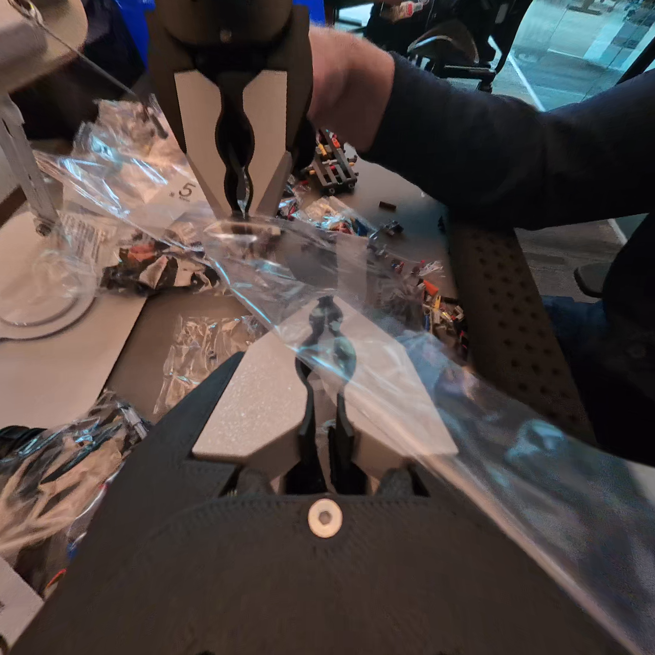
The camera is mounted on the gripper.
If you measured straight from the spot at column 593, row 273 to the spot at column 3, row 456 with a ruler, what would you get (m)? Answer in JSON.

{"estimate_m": 0.798}

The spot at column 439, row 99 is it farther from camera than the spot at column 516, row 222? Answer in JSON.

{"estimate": false}

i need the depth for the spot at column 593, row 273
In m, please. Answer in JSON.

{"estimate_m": 0.512}

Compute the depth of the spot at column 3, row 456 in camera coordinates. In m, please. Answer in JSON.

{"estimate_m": 0.174}

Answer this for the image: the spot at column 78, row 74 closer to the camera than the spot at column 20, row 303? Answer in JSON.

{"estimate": false}

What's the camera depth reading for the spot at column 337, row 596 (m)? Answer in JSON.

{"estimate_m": 0.041}

